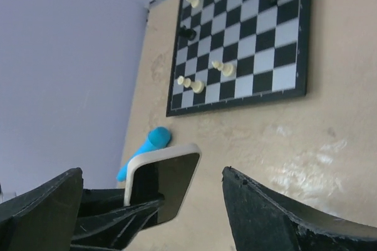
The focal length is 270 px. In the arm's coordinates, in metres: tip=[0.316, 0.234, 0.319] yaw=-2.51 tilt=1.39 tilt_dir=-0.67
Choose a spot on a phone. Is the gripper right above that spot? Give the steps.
Phone: at (176, 185)
Where the gripper would land: (369, 225)
Offset right in the picture ≈ -0.097 m
Offset up in the picture ≈ 0.039 m
Picture right, in the arm's axes = (cos(yaw), sin(yaw)) = (cos(-2.51), sin(-2.51)) = (-0.807, -0.590)
Picture up, in the arm's axes = (-sin(yaw), cos(yaw)) = (0.590, -0.807)
Move = offset right × picture right + offset up × picture up = -0.097 × (-0.807, -0.590) + 0.039 × (0.590, -0.807) = (0.101, 0.026) m
Target = tip + move = (0.316, 0.234) + (0.101, 0.026) = (0.417, 0.260) m
Length of the move = √(0.101² + 0.026²) = 0.104 m
Lined up (within 0.02 m)? 0.104 ≥ 0.02, so no
